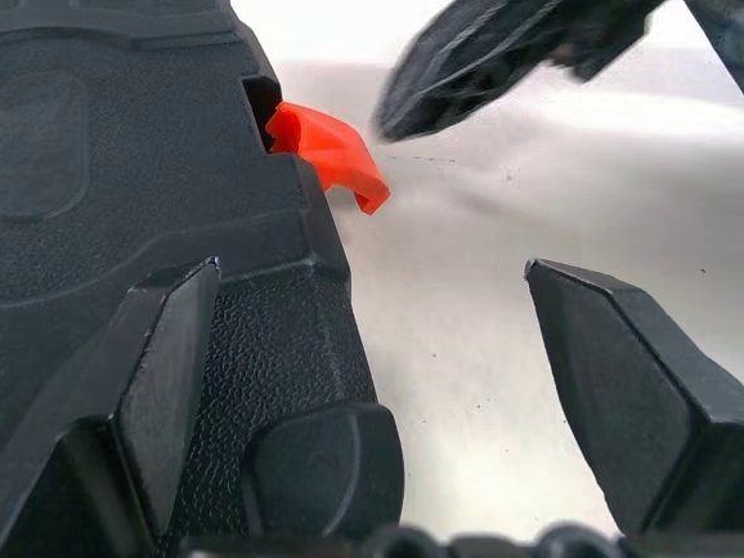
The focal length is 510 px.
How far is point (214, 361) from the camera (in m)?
0.102
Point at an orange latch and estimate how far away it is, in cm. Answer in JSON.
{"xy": [328, 159], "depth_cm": 15.5}
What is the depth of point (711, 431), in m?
0.058
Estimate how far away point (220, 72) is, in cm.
15.9
